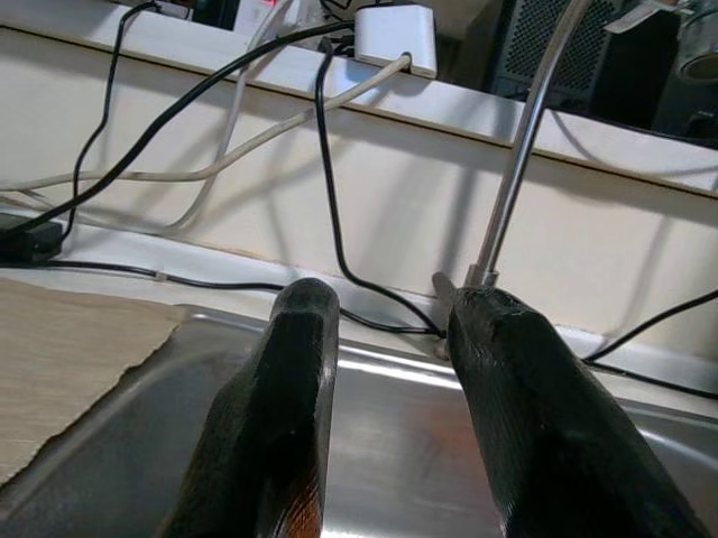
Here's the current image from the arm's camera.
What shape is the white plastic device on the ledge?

A box with rounded corners

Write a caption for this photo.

Two dark gripper fingers reach over a shiny metal surface with cables running along the wall behind.

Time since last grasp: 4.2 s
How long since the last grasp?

The last grasp was 4.2 s ago.

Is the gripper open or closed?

The gripper is open, with a gap between its two dark fingers.

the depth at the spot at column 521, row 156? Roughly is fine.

376 mm.

